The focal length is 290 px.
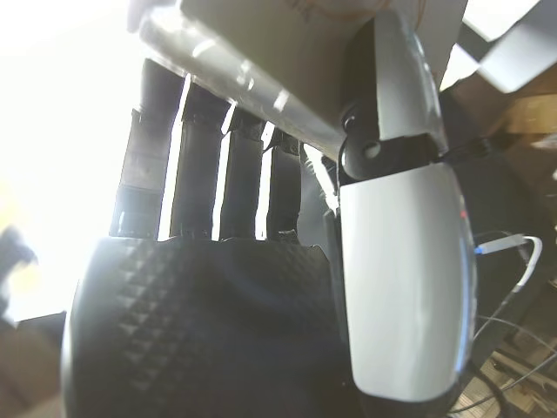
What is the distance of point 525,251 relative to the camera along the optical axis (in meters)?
0.915

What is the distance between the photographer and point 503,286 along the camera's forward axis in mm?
984

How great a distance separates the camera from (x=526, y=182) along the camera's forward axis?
96.5 cm

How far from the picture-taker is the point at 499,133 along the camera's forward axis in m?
1.211

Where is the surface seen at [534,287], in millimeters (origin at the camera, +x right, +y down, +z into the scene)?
(849, 199, 969)

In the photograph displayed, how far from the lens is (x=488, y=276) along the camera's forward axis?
99.2cm

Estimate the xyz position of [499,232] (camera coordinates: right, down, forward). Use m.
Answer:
(0.717, 0.010, 0.964)

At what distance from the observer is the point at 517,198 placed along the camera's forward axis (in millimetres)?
956

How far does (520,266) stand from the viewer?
973mm

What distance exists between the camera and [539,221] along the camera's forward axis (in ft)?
3.077

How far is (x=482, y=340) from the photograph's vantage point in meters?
1.007

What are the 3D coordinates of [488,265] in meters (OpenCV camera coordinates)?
(0.695, 0.122, 0.989)
